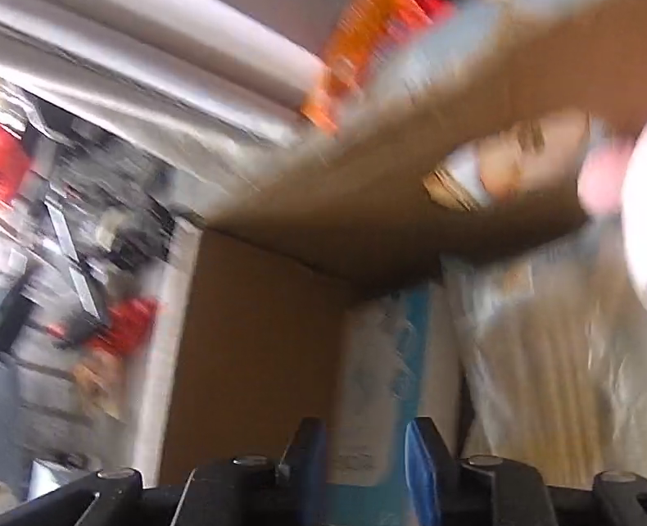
What's the z-distance of the spot at (56, 77) from the camera? I need it in meters.
Answer: 1.4 m
Looking at this photo, what's the depth of the spot at (255, 144)? I need it in meters.
Answer: 1.6 m
Find out if the spot at (56, 518) is farther than 0.2 m from the camera
Answer: No
For this image, is the spot at (511, 478) less than 0.18 m away from the camera?
Answer: Yes
Between the spot at (169, 52) and the spot at (108, 365), what's closest to the camera?
Answer: The spot at (169, 52)
Give the depth of the spot at (58, 399) relative to the camera. I need it in meters.
Answer: 2.3 m
The spot at (511, 478) to the spot at (169, 52), how far? I need it in meters.
Answer: 1.6 m
